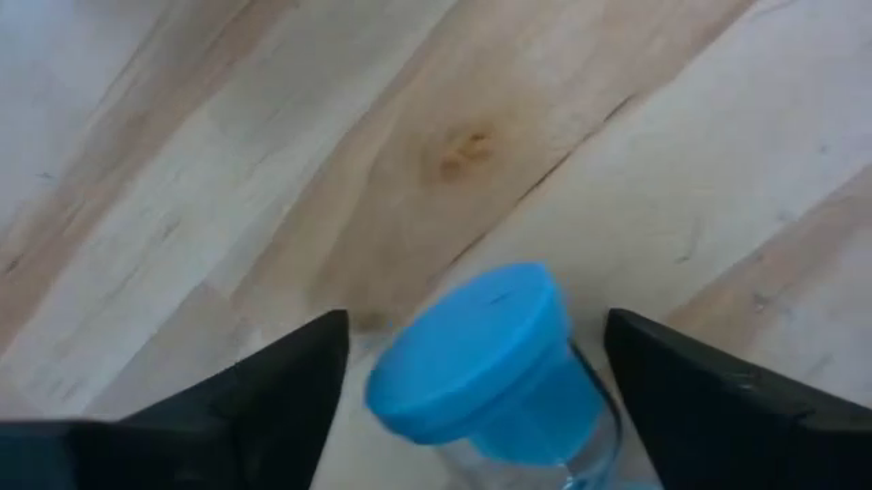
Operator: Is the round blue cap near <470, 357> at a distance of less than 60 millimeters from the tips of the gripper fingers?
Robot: yes
